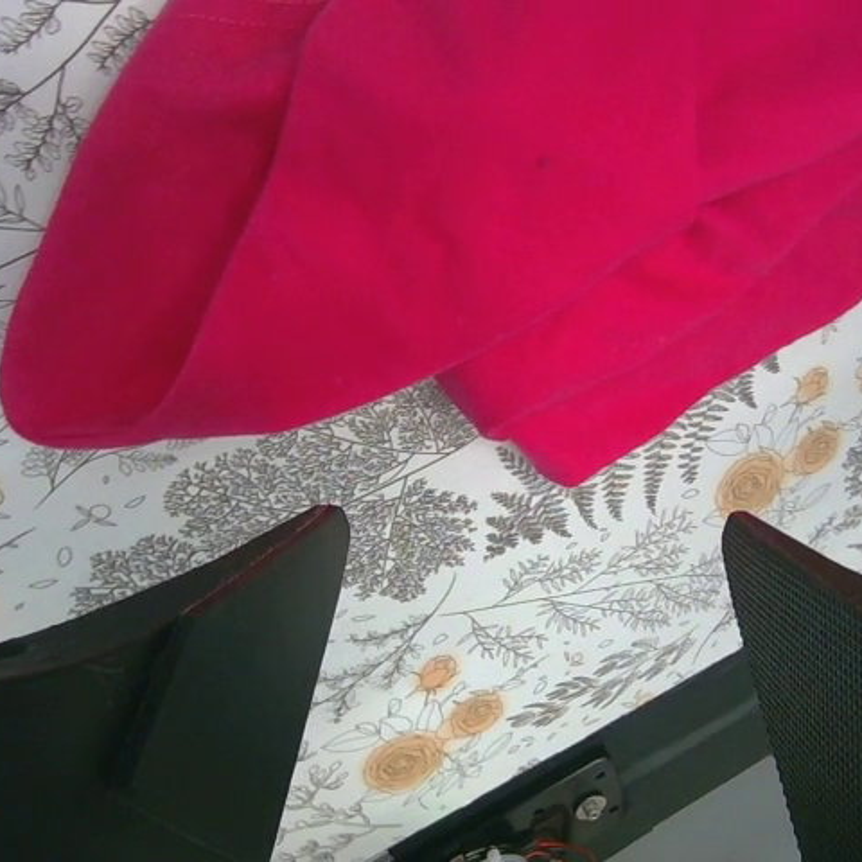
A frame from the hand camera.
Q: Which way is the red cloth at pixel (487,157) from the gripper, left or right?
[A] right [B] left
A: [B] left
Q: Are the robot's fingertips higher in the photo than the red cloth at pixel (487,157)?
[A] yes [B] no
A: [B] no
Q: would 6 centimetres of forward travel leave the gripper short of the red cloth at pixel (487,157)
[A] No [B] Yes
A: [B] Yes
